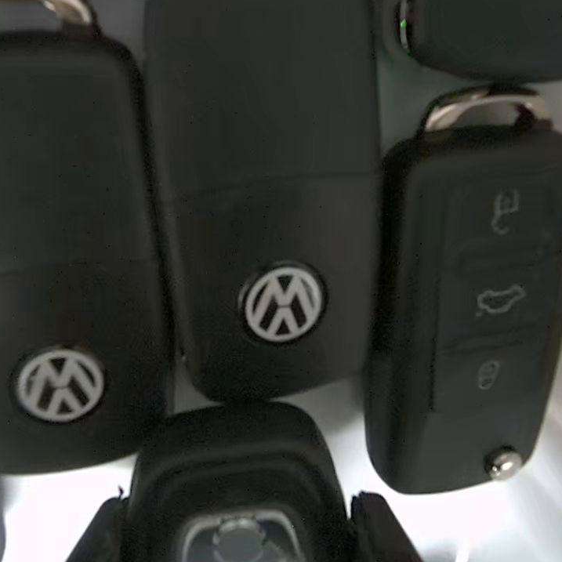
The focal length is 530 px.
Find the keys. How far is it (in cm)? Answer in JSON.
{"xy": [21, 241], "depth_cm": 6.8}
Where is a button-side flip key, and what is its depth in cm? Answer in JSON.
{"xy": [481, 307], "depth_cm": 8.3}
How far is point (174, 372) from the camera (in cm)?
8.2
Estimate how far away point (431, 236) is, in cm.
7.8
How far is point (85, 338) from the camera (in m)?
0.07
